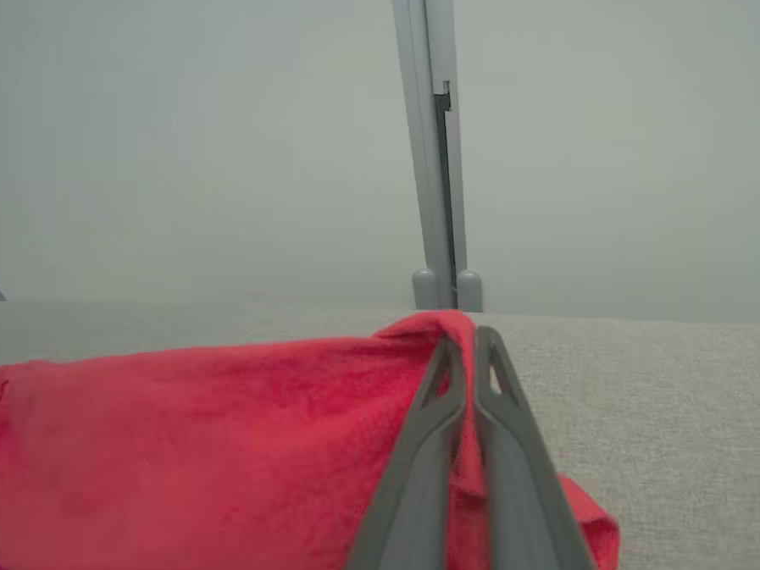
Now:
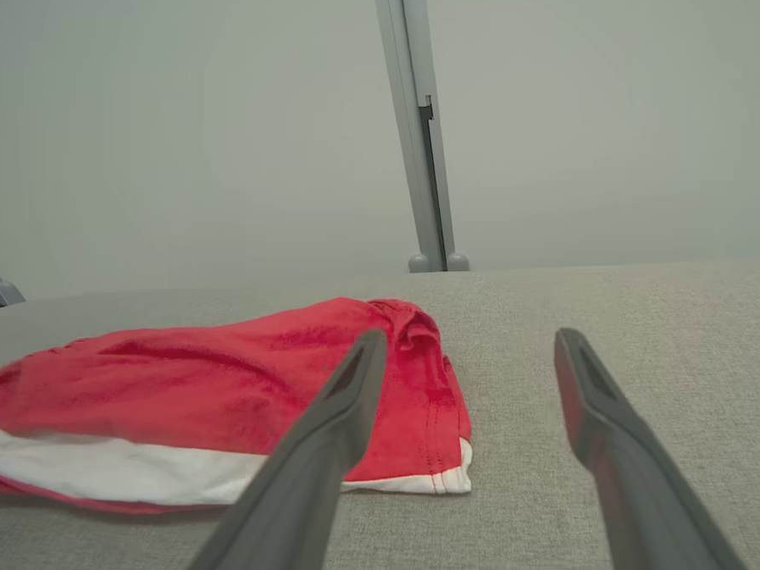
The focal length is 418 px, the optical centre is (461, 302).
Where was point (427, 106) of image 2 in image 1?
[444, 94]
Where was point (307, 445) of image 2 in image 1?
on the gripper
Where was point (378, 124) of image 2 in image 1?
[384, 113]
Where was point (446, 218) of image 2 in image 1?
[459, 230]
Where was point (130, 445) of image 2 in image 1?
out of view
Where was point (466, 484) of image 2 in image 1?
out of view
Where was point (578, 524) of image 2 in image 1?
out of view
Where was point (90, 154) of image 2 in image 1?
[57, 130]
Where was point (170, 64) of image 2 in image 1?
[143, 29]
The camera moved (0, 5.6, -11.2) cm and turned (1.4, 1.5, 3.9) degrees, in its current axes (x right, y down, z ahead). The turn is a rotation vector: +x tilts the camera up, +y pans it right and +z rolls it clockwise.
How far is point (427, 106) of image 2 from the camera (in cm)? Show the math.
Same point in image 1: (444, 94)
Lens distortion: small
Corrected for the turn = (444, 94) rotated by (-1.4, -1.5, -3.9) degrees = (420, 108)
Disparity in x = 420 - 427 = -7 px, too small to triangulate
Depth by eye ~ 64.5 cm
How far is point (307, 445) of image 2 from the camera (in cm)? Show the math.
Same point in image 1: it moves with the camera, so can't triangulate
Depth by eye ~ 7.1 cm
